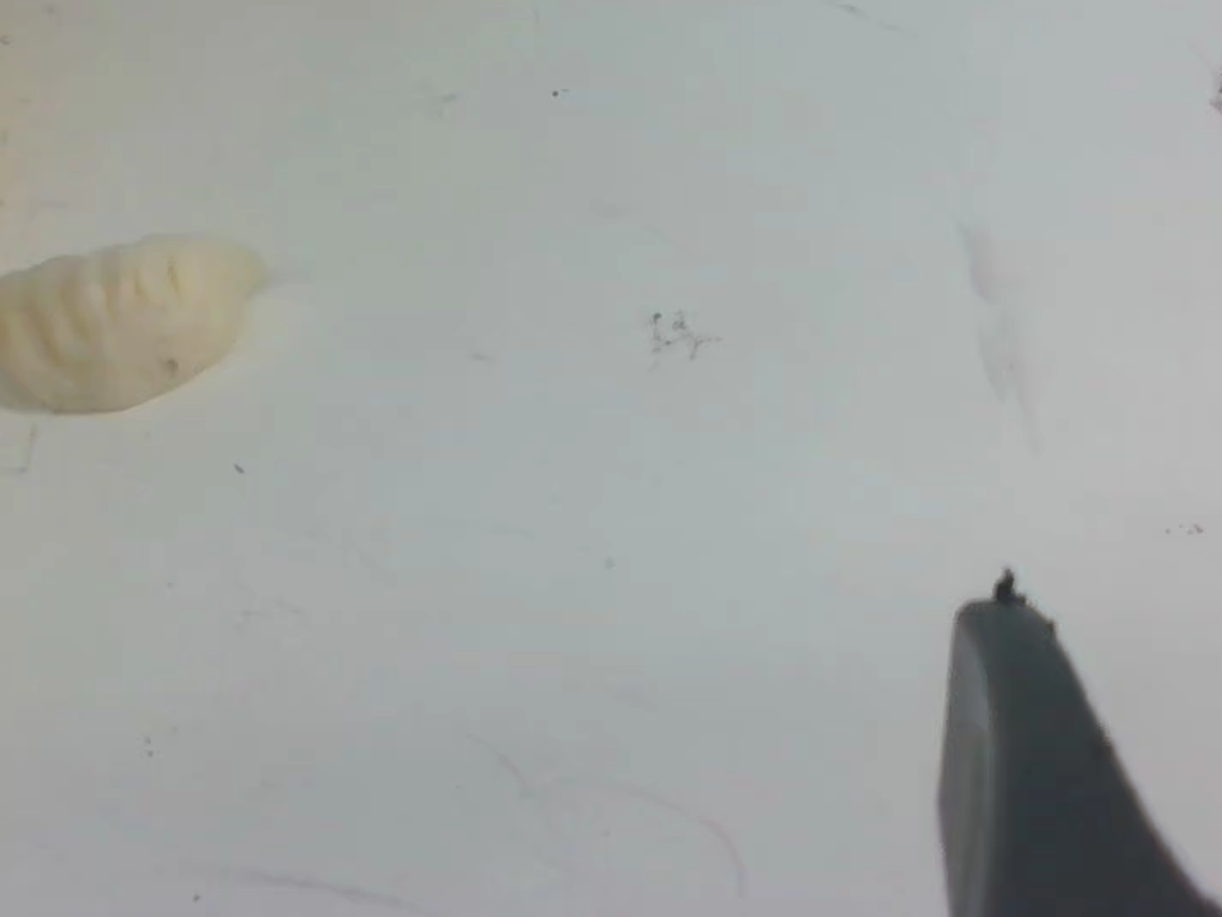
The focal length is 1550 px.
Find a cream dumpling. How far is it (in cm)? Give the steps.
Pixel: (117, 319)
Edge pixels: (105, 246), (138, 404)
Size in pixels = sqrt((138 - 105)^2 + (404 - 246)^2) = 161 px
Physical size: about 3.2 cm
Distance from the camera = focal length * physical size / size in pixels = 1550 * 3.2 / 161 = 30.8 cm
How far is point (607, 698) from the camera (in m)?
0.259
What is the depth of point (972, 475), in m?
0.289
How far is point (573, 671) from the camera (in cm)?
26.3
